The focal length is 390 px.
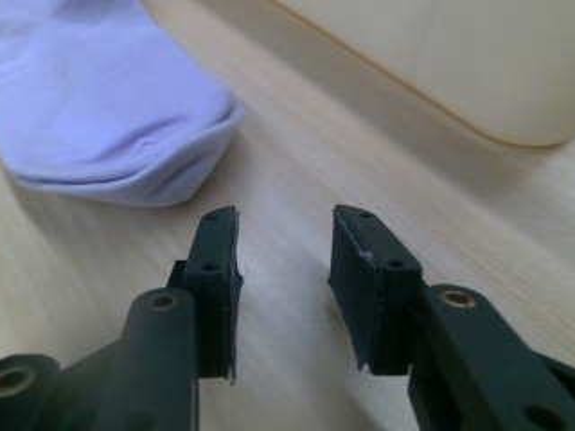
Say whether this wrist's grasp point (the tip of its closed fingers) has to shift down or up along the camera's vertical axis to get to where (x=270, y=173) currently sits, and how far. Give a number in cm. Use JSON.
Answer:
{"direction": "up", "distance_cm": 2.1}

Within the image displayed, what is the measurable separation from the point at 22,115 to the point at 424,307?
15.3 cm

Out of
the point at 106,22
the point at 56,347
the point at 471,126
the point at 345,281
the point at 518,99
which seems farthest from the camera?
the point at 106,22

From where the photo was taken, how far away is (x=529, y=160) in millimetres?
145

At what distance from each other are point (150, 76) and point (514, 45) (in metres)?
0.125

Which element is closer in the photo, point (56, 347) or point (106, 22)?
point (56, 347)

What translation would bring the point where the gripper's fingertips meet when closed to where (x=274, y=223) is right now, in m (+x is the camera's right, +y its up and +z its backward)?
(-0.003, 0.004, -0.017)

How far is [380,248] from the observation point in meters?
0.076

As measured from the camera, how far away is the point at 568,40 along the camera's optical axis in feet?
0.355

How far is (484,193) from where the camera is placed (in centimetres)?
13.8

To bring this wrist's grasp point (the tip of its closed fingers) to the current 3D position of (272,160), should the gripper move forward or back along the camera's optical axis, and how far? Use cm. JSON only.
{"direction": "forward", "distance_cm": 3.0}

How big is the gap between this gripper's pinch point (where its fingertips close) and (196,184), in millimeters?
36

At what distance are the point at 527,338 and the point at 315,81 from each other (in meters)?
0.116

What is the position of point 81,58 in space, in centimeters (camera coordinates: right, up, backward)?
(-8.8, 6.7, -15.9)

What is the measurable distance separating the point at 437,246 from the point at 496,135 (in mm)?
51

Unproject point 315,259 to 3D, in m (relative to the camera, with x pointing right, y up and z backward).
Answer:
(0.008, -0.014, -0.123)

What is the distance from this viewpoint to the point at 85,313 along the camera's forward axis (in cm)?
11.2

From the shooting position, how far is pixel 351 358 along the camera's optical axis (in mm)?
109

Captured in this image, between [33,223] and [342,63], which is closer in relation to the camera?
[33,223]

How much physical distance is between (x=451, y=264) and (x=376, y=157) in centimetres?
4.5

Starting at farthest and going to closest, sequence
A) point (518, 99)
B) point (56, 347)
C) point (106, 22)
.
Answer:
1. point (106, 22)
2. point (518, 99)
3. point (56, 347)

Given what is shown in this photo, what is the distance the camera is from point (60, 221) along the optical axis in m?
0.127

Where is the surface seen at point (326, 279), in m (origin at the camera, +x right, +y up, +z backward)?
(0.011, -0.019, -0.120)

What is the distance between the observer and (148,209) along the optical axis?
13.1cm

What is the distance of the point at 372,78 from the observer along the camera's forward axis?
0.165 meters

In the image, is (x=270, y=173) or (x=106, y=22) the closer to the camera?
(x=270, y=173)

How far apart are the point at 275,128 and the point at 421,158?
0.054 metres
